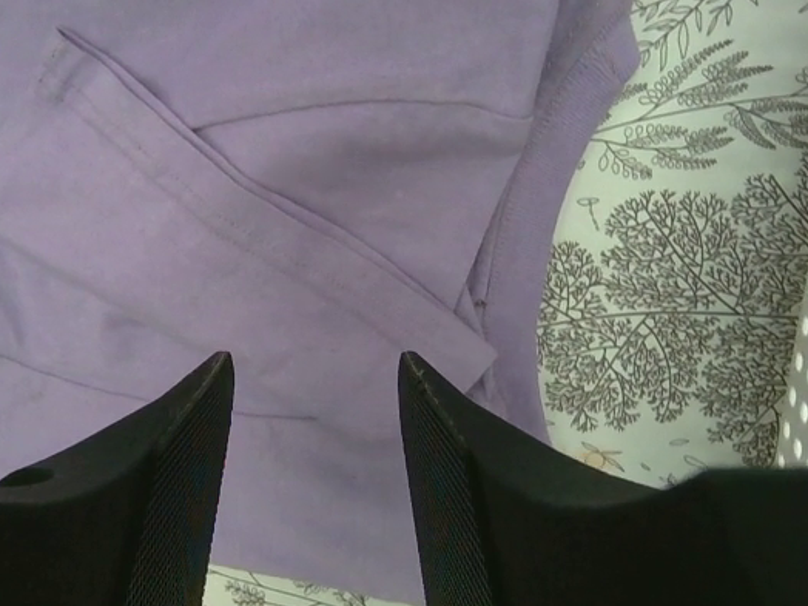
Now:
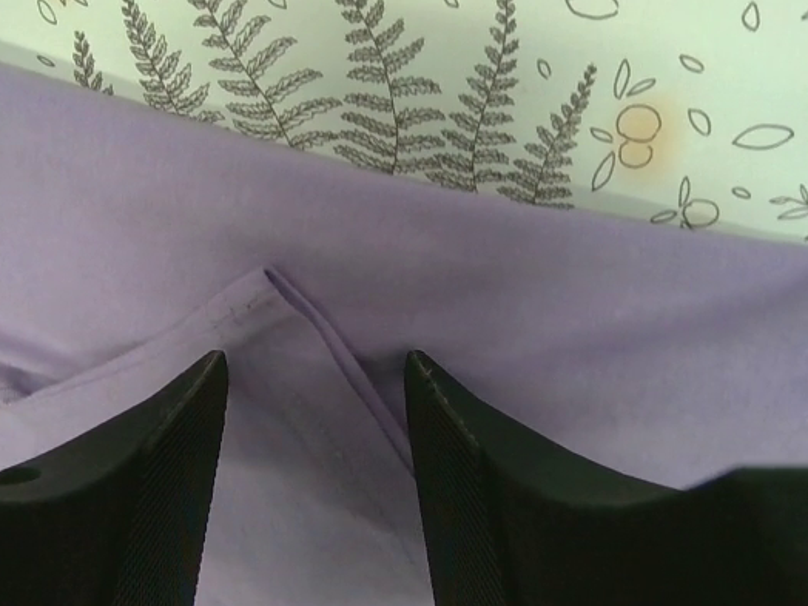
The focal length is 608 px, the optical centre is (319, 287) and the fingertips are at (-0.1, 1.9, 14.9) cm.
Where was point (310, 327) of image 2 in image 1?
[104, 67]
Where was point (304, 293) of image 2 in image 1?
[92, 43]
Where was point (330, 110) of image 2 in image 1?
out of view
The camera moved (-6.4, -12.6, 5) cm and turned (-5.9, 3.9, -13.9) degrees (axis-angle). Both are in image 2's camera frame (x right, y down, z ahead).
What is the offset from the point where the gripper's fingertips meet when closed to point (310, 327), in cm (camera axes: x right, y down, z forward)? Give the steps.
Match in image 1: (104, 67)
Lens distortion: small
Corrected for the turn = (104, 67) rotated by (5.9, -3.9, 13.9) degrees = (117, -68)
Shift in y = -68 − 327 = -395 px
Pixels from centre = -68 − 287 = -355 px
Depth = (focal length × move down − pixels from centre × move ahead) / shift = (608 × (-12.6) − (-355) × 5) / (-395) = (-7660.8 − (-1775)) / (-395) = -5885.8 / (-395) = 14.9 cm
Right of the camera = (x − centre x) × depth / focal length = (310 − 319) × 14.9 / 608 = -0.2 cm
Down from the camera = (y − centre y) × depth / focal length = (327 − 287) × 14.9 / 608 = 1.0 cm
Offset = (right, down, depth) − fingertips = (-0.2, 1.0, 14.9) − (-0.1, 1.9, 14.9) = (-0.1, -0.9, 0.0) cm
Between the fingers? maybe
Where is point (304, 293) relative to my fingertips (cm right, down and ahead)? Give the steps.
Match in image 1: (92, 43)
Lens distortion: small
Corrected for the turn = (92, 43) rotated by (5.9, -3.9, 13.9) degrees = (109, -98)
Shift in y = -98 − 293 = -391 px
Pixels from centre = -98 − 287 = -385 px
Depth = (focal length × move down − pixels from centre × move ahead) / shift = (608 × (-12.6) − (-385) × 5) / (-391) = (-7660.8 − (-1925)) / (-391) = -5735.8 / (-391) = 14.7 cm
Right of the camera = (x − centre x) × depth / focal length = (304 − 319) × 14.7 / 608 = -0.4 cm
Down from the camera = (y − centre y) × depth / focal length = (293 − 287) × 14.7 / 608 = 0.1 cm
Offset = (right, down, depth) − fingertips = (-0.4, 0.1, 14.7) − (-0.1, 1.9, 14.9) = (-0.3, -1.8, -0.2) cm
Between the fingers? maybe
